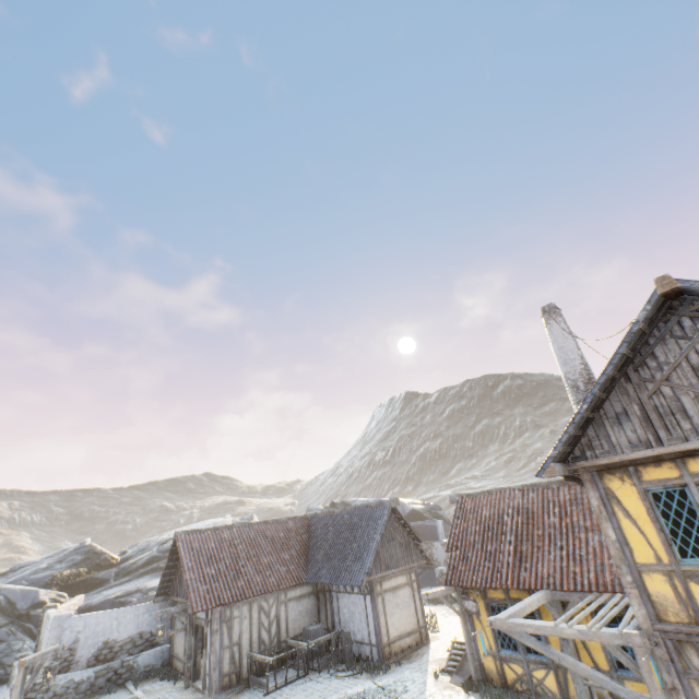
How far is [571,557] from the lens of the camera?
10.5 m

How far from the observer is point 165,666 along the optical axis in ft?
54.9

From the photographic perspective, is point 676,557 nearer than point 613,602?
Yes

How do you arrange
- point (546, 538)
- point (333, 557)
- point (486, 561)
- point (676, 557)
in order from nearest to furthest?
point (676, 557)
point (546, 538)
point (486, 561)
point (333, 557)

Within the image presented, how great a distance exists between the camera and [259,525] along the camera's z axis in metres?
19.8

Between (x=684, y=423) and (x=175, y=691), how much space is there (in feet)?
66.8

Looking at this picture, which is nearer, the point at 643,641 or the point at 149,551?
the point at 643,641

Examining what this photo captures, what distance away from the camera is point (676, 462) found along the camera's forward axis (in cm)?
675

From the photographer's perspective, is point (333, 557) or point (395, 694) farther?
point (333, 557)

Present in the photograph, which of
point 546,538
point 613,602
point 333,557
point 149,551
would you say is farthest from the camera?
point 149,551

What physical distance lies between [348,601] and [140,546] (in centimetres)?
2775

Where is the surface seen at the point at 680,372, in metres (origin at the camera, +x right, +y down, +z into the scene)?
(6.40, 0.45, 6.75)

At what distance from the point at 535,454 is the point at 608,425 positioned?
75.7 metres

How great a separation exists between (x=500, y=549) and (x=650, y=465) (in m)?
7.14

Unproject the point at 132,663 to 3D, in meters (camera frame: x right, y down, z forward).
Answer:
(-10.32, 14.95, 16.64)

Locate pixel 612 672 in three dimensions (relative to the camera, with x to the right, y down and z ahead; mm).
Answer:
(6858, 8426, 9125)

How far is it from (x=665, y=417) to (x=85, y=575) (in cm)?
3989

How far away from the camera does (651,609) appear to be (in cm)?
661

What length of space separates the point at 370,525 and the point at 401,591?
3017 millimetres

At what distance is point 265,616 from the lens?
1580 centimetres

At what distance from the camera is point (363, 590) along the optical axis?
1558 centimetres

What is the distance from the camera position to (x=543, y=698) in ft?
32.8

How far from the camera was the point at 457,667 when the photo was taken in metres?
12.4
